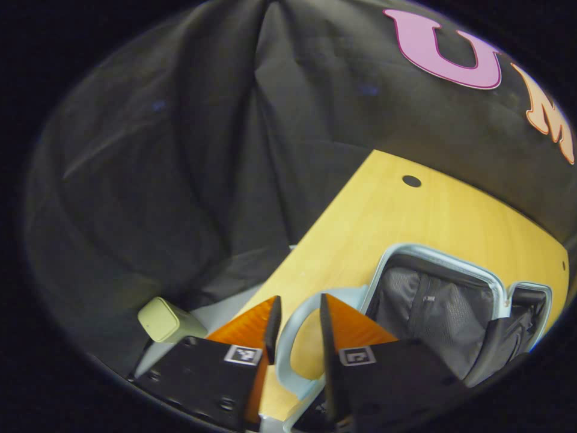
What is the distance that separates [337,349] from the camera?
0.06 metres

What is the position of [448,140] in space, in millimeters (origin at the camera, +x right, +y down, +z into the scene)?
(418, -238, 341)

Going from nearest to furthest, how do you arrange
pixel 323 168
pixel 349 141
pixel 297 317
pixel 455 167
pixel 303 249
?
1. pixel 297 317
2. pixel 303 249
3. pixel 455 167
4. pixel 349 141
5. pixel 323 168

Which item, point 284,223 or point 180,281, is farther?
point 284,223

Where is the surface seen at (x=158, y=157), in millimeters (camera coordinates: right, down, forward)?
(-320, -163, 373)

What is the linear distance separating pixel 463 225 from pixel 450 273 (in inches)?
9.43

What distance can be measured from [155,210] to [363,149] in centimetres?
63.3

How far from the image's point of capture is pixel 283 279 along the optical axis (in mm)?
262

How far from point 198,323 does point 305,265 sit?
713 mm

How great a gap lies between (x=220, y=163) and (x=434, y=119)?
0.62 meters

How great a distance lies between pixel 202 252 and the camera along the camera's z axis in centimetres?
61.0

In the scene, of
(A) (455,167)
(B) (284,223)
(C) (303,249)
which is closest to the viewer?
(C) (303,249)

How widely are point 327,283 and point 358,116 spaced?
0.50 meters

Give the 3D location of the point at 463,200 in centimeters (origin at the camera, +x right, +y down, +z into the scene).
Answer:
(45.6, -5.2, 34.9)

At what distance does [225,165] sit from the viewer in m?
0.55

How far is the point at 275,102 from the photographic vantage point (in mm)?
515

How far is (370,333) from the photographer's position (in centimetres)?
7.6

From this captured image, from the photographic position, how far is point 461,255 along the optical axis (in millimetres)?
247

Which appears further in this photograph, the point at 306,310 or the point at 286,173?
the point at 286,173

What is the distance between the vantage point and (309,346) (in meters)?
0.17

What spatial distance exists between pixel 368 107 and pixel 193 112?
1.523 feet

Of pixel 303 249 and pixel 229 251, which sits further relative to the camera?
pixel 229 251

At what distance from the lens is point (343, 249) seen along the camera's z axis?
0.29 m
